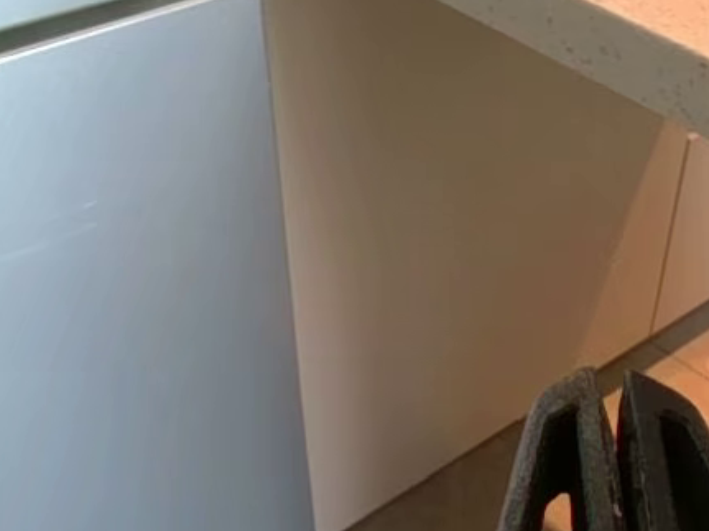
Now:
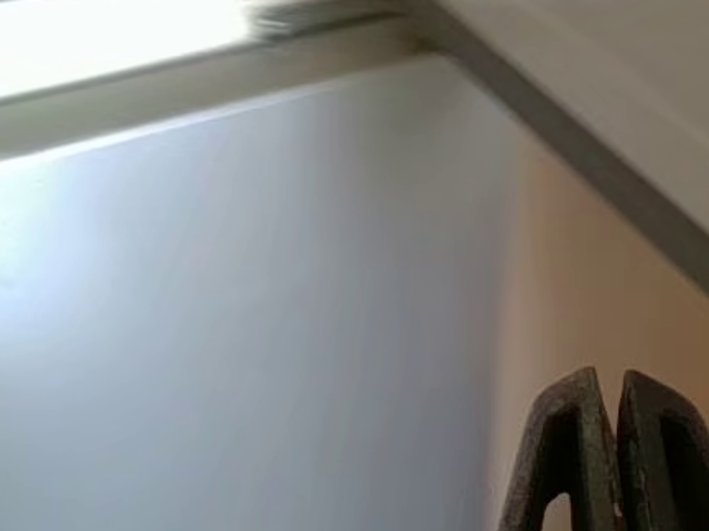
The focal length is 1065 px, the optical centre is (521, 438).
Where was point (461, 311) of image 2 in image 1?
[251, 259]
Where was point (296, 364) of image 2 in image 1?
[91, 323]
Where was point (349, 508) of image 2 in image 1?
[167, 467]
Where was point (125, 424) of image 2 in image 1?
out of view
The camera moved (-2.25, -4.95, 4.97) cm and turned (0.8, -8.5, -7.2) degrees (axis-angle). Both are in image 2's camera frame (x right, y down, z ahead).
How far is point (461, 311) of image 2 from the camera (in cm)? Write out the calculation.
Same point in image 1: (251, 259)
Lens distortion: small
Without the rotation = (251, 259) rotated by (-0.8, 8.5, 7.2) degrees = (437, 257)
Disparity in y = 257 - 311 = -54 px
Pixels from centre = 257 - 438 = -181 px
Depth = (focal length × move down - pixels from centre × move ahead) / disparity = (1065 × (-4.95) - (-181) × 4.97) / (-54) = (-5271.75 - (-899.57)) / (-54) = -4372.18 / (-54) = 81.0 cm
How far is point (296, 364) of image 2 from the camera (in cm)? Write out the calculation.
Same point in image 1: (91, 323)
Lens distortion: small
Without the rotation = (91, 323) rotated by (-0.8, 8.5, 7.2) degrees = (281, 302)
Disparity in y = 302 - 364 = -62 px
Pixels from centre = 302 - 438 = -136 px
Depth = (focal length × move down - pixels from centre × move ahead) / disparity = (1065 × (-4.95) - (-136) × 4.97) / (-62) = (-5271.75 - (-675.92)) / (-62) = -4595.83 / (-62) = 74.1 cm
